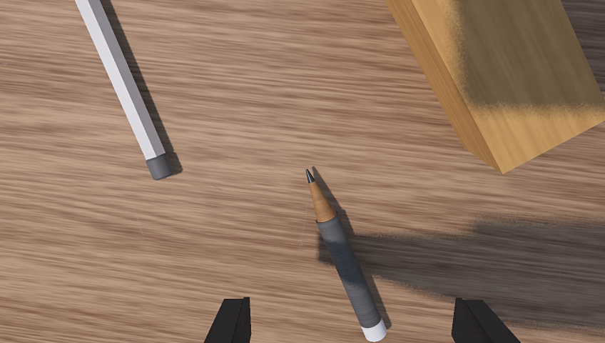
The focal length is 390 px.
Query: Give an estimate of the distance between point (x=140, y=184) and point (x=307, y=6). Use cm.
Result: Approx. 10.7 centimeters.
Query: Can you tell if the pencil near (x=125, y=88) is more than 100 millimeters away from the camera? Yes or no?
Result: Yes.
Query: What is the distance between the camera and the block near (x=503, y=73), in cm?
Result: Approx. 11.9 centimeters.
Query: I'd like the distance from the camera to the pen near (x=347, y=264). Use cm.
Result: Approx. 17.1 centimeters.
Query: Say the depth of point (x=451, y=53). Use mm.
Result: Approx. 119 millimeters.
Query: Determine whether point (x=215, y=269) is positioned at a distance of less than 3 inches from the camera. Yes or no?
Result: No.
